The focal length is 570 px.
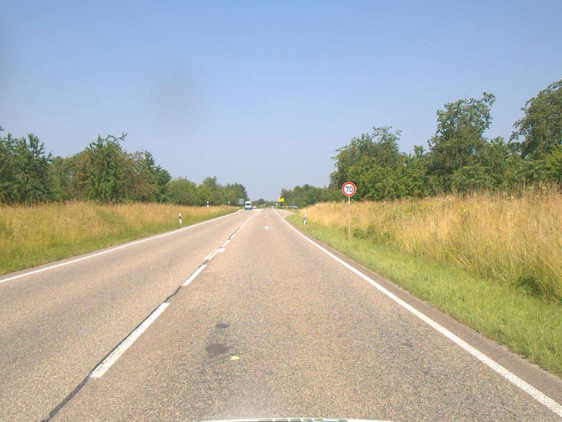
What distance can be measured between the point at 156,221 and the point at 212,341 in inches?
1441

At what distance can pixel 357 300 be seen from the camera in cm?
959

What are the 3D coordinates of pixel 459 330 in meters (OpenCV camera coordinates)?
(2.28, 1.46, 7.31)

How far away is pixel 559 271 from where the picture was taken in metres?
9.02

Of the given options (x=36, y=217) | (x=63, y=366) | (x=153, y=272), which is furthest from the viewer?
(x=36, y=217)

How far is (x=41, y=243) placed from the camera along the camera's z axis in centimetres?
1870

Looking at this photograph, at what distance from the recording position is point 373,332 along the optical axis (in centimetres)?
722

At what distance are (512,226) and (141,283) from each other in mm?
7927

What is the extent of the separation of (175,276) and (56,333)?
5.87m

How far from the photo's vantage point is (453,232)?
15435 millimetres

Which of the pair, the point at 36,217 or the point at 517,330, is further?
the point at 36,217

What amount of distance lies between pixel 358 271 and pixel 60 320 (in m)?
7.77

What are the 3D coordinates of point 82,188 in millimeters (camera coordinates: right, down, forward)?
(-24830, -2657, 70465)

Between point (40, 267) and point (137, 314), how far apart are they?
7.79 metres

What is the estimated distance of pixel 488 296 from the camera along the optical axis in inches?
366

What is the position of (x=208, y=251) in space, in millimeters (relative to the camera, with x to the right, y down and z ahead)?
(-2607, 1388, 20406)

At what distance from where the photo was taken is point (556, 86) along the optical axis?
52.6 metres

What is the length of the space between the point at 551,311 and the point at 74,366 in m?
6.26

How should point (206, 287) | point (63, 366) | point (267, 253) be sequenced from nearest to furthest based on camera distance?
1. point (63, 366)
2. point (206, 287)
3. point (267, 253)

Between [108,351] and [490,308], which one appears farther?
[490,308]

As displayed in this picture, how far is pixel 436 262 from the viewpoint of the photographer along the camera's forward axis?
1525 cm

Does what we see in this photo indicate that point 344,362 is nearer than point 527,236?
Yes

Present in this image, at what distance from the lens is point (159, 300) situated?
952cm
